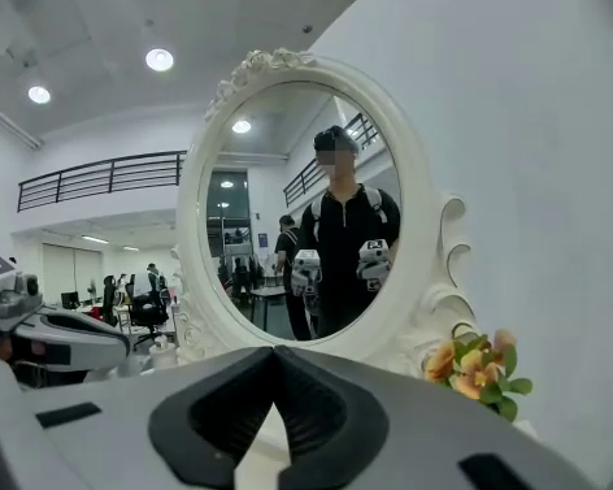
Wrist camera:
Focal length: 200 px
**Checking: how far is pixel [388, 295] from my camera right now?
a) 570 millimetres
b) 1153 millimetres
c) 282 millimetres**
c

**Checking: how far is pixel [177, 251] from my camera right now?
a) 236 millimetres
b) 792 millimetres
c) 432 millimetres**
c

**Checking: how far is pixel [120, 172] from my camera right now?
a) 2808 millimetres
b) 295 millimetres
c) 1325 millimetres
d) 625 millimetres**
a

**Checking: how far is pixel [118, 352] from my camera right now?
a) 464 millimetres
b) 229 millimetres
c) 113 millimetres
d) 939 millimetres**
c

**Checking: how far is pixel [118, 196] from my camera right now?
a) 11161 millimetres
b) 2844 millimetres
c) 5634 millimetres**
b

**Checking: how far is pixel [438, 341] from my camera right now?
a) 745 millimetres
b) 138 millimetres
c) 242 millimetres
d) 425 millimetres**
c

